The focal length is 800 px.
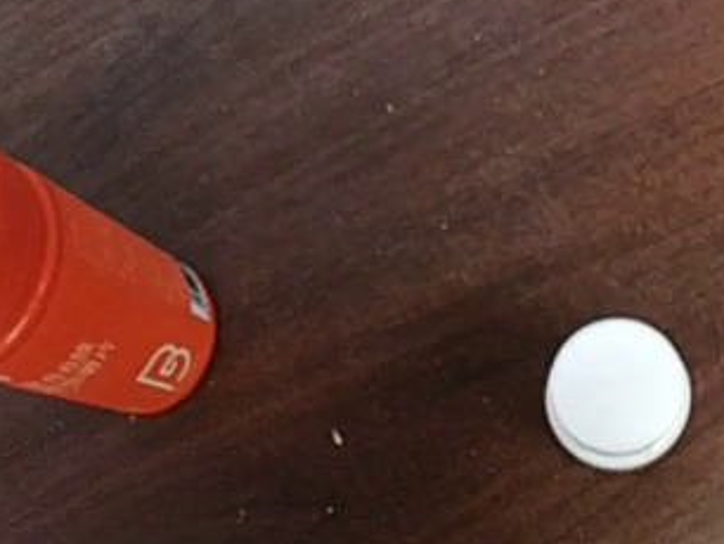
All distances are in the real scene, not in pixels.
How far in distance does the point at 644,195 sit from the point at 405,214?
0.240 ft

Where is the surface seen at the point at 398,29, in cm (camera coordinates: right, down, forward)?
(1.1, -8.3, 26.5)

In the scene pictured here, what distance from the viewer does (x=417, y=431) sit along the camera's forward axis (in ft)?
0.743

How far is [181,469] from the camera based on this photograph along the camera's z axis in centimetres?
24.5

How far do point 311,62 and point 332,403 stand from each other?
0.117 meters

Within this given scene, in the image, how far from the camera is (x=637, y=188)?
0.742 ft

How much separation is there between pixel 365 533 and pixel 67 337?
0.329 ft

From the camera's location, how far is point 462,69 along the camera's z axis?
25.4 centimetres

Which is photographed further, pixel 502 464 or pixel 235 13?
pixel 235 13

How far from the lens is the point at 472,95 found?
0.821 feet

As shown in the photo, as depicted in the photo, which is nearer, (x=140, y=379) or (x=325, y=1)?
(x=140, y=379)

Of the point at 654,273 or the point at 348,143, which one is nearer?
the point at 654,273

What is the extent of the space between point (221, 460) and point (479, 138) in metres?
0.129

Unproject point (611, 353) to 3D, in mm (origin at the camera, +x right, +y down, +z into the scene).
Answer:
(51, 17, 159)

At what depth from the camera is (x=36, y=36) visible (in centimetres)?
31.8

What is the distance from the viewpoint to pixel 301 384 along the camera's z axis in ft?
0.789

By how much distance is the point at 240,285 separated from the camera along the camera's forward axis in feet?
0.839

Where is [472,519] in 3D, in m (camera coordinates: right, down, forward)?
(0.029, 0.070, 0.215)

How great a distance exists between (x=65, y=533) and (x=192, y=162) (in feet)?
0.442

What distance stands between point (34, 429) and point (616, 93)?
0.747ft

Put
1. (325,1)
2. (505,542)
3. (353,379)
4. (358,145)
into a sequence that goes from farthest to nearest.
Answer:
1. (325,1)
2. (358,145)
3. (353,379)
4. (505,542)

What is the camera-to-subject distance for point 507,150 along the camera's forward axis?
241mm

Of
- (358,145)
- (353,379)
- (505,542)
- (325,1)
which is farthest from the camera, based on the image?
(325,1)
